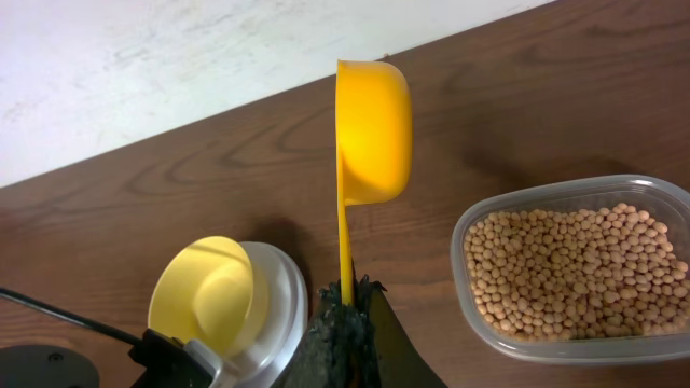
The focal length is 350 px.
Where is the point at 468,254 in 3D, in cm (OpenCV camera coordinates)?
(9.7, 4.8, 26.8)

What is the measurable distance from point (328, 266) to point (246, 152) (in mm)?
232

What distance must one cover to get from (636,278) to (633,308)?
23 millimetres

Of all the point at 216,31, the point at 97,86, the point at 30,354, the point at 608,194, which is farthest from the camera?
the point at 97,86

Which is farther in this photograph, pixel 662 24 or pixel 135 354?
pixel 662 24

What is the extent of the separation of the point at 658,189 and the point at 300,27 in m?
0.415

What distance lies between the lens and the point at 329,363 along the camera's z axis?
0.061 meters

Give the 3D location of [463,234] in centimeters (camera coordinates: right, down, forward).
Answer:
(9.4, 3.3, 27.1)

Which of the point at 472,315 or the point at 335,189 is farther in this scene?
the point at 335,189

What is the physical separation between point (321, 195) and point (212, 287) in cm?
15.9

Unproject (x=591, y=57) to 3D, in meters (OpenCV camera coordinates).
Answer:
(0.279, -0.150, 0.387)

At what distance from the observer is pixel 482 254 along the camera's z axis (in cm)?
26.5

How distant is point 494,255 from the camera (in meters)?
0.262

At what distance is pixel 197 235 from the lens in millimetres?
474

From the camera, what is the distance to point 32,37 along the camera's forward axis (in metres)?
0.462

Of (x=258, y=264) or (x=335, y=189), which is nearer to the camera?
(x=258, y=264)

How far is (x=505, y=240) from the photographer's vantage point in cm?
26.5

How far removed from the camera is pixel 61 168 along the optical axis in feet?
2.286

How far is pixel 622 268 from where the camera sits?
24.9 cm

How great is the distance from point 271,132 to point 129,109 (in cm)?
25.6

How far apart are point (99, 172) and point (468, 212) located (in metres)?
0.657

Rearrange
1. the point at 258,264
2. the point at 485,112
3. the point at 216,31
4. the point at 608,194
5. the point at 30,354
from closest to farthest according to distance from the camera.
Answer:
the point at 30,354 → the point at 608,194 → the point at 258,264 → the point at 485,112 → the point at 216,31

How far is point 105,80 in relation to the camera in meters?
0.522
